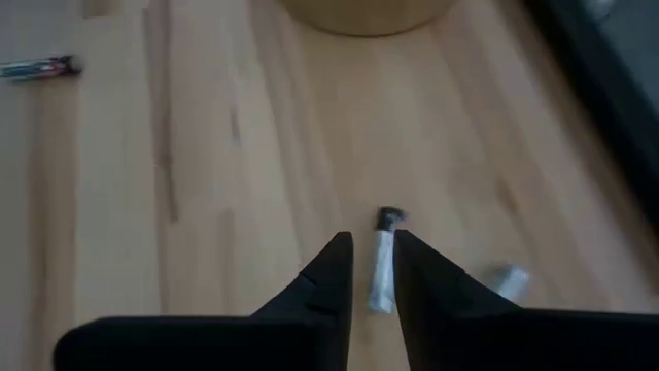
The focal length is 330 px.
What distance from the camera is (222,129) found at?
19.6cm

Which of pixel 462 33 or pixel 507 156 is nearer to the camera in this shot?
pixel 507 156

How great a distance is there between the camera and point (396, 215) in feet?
0.542

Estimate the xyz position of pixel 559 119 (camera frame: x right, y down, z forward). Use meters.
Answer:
(0.134, -0.040, 0.197)

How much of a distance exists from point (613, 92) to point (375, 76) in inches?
5.23

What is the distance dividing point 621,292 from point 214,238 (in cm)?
20.4

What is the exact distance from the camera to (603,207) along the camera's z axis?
17.8 cm

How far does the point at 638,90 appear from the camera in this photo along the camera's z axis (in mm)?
184

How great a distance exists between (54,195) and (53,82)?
0.077 meters

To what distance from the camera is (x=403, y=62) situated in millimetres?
212

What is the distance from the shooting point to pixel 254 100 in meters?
0.202

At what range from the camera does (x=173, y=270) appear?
0.168 metres

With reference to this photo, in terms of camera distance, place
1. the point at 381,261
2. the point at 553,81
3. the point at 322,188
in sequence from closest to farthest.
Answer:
the point at 381,261 → the point at 322,188 → the point at 553,81

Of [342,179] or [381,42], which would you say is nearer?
[342,179]

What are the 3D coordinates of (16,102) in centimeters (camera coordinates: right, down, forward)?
(-19.1, -5.1, 20.3)

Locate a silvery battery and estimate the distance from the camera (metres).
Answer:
(383, 270), 0.157 metres

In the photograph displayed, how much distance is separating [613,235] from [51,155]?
0.309 m

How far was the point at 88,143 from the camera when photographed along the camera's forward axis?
193mm
